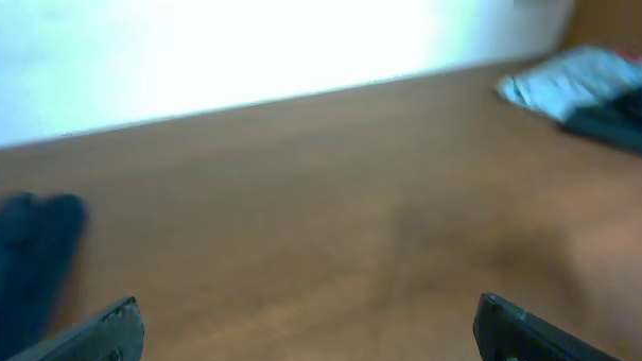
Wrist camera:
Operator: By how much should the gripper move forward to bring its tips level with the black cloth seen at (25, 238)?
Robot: 18.0 cm ahead.
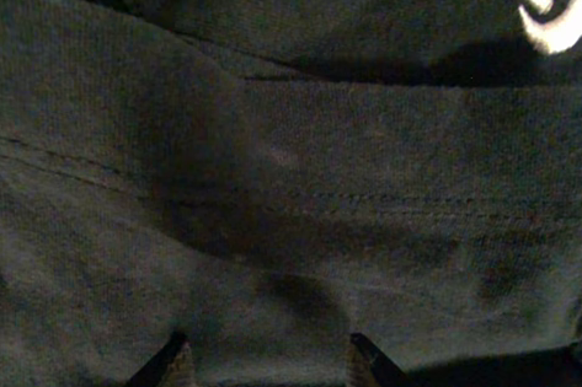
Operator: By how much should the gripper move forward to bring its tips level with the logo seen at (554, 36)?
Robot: 2.6 cm ahead.
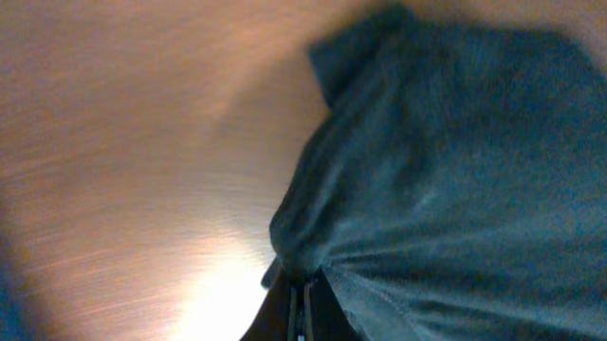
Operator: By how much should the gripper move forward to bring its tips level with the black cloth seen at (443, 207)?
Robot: 2.7 cm ahead.
